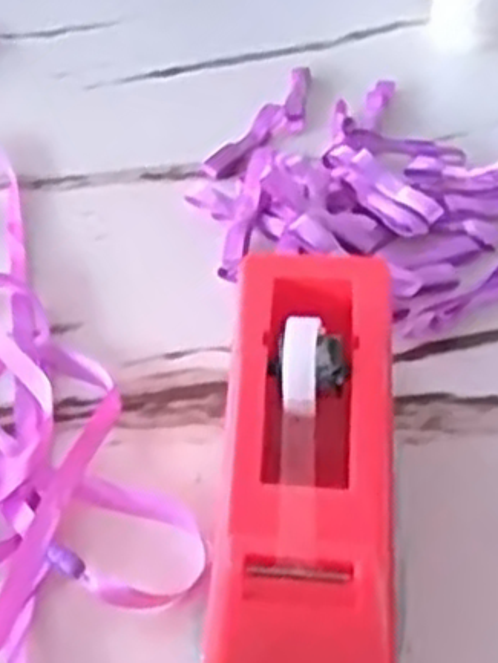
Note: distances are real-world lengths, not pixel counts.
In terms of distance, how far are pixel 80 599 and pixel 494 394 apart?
19.2cm

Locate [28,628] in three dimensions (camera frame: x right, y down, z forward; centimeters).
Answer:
(-7.8, 10.4, 36.1)

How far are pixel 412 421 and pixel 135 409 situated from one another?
0.116m

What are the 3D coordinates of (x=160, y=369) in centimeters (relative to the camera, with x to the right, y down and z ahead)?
(-4.0, 1.7, 45.2)

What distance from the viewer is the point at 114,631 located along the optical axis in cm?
36.1

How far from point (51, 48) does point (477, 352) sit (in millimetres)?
375

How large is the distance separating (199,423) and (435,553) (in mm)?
107

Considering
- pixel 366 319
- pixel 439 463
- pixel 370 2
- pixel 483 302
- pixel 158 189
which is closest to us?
pixel 366 319

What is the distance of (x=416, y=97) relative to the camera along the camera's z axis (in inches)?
23.88

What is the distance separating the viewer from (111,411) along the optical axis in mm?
426

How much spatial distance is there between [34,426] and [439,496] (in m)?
0.166

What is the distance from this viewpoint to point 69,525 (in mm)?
384

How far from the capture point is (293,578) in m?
0.303

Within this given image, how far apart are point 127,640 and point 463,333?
0.203 m

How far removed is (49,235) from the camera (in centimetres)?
52.6

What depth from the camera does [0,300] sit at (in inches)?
19.14

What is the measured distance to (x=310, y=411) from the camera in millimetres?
353

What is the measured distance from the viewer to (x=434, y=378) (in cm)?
44.7

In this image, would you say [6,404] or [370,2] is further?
[370,2]

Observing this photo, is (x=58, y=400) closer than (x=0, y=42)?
Yes

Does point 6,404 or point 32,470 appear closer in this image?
point 32,470

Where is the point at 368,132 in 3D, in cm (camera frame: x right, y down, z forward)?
(6.6, -11.1, 56.5)

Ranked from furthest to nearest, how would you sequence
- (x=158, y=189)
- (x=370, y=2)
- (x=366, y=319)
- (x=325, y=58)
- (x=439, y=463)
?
(x=370, y=2) > (x=325, y=58) > (x=158, y=189) > (x=439, y=463) > (x=366, y=319)
